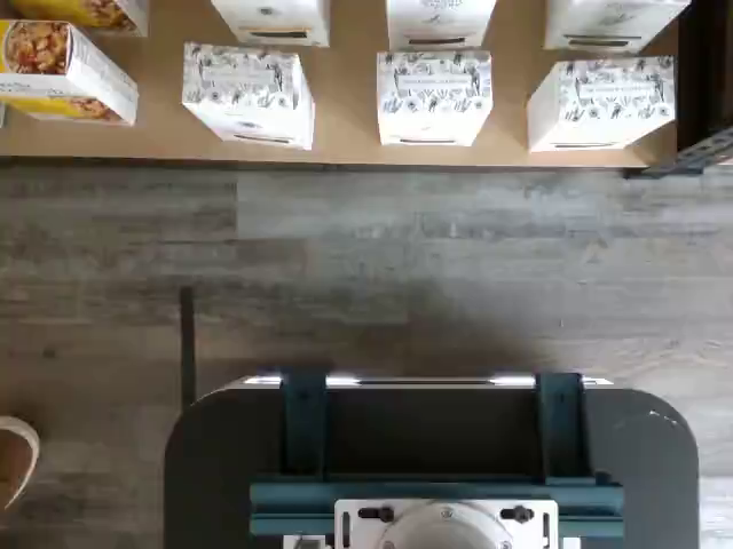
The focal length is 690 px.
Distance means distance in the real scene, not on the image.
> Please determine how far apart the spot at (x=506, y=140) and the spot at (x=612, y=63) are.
8.0 in
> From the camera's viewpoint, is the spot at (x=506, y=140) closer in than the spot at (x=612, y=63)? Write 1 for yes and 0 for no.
0
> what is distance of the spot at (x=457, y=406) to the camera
25.2 in
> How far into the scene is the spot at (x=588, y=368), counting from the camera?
38.6 in
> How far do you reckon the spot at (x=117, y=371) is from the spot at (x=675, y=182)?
33.0 in
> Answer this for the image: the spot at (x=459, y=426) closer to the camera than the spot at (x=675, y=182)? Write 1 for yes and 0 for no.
1
